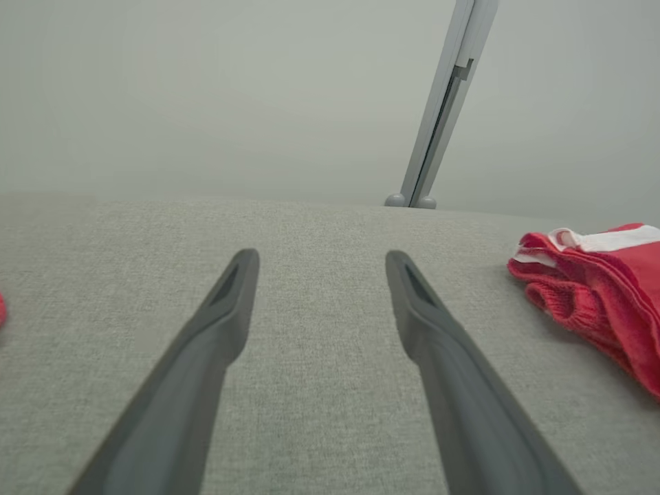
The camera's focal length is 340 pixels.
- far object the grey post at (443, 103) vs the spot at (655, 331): The grey post at (443, 103).
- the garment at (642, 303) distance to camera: 19 centimeters.
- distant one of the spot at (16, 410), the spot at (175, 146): The spot at (175, 146).
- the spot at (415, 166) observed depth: 65 centimeters.
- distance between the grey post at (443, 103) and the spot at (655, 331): 52 centimeters.
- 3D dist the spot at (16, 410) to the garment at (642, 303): 33 centimeters.
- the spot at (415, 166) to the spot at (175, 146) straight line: 45 centimeters.
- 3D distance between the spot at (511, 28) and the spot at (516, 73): 7 centimeters.
